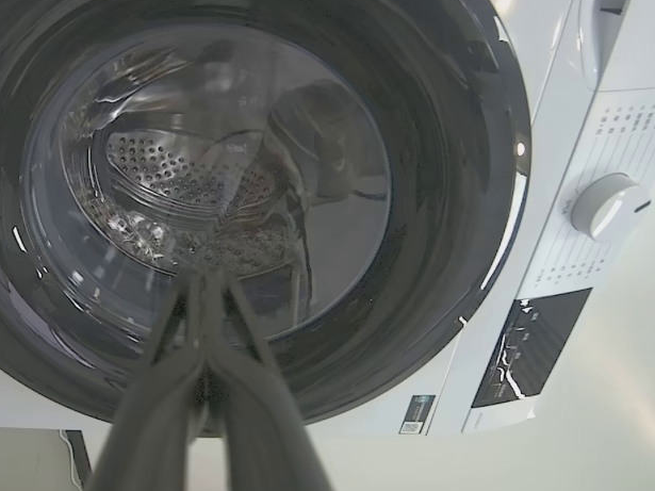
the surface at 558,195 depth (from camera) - 44 cm
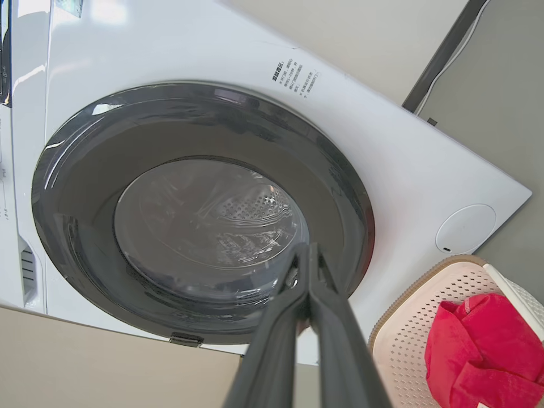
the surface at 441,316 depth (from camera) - 37 cm
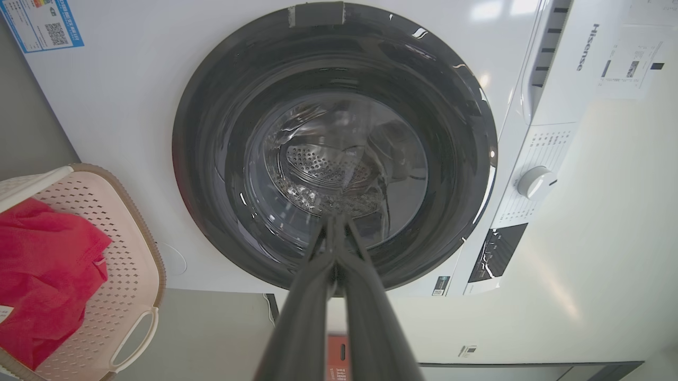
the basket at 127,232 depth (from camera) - 40 cm
